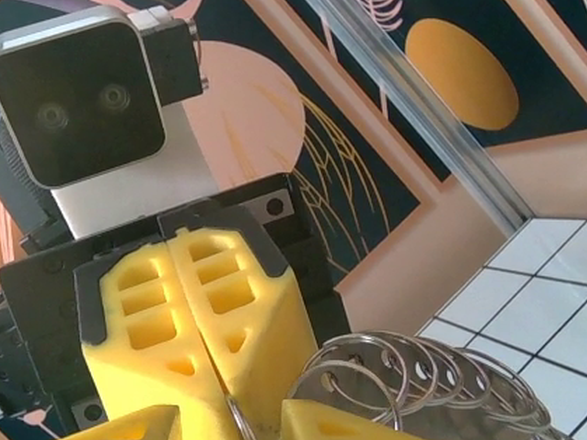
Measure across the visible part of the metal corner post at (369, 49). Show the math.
Physical size ≈ 5.2 cm
Endpoints: (357, 60), (387, 35)
Size in pixels = √((387 − 357)² + (60 − 35)²) = 39 px
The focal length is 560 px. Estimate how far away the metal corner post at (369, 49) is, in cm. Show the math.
Distance from the camera = focal length × physical size / size in pixels = 560 × 5.2 / 39 = 74.7 cm
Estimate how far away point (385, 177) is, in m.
0.816
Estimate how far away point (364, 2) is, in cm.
75.5
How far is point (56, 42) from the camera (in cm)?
14.5
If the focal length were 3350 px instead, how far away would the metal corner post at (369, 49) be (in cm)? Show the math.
Distance from the camera = focal length × physical size / size in pixels = 3350 × 5.2 / 39 = 446.7 cm
